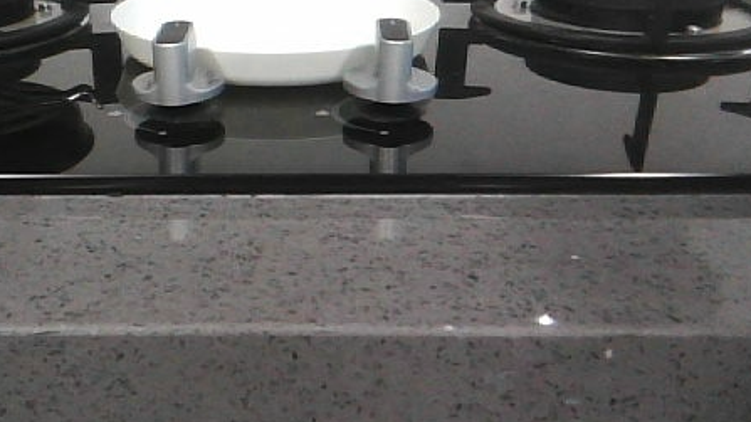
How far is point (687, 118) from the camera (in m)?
0.83
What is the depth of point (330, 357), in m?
0.23
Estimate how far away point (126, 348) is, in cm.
23.5
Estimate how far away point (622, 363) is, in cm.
23.4
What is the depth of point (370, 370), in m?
0.24
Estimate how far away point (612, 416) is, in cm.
24.1
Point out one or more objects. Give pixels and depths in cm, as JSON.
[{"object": "black glass cooktop", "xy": [236, 81], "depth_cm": 39.7}]
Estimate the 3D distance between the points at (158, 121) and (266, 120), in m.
0.06
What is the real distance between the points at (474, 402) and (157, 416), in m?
0.09
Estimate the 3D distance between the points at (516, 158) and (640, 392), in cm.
63.7
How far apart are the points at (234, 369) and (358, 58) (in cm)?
20.0
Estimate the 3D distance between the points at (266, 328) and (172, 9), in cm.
33.2
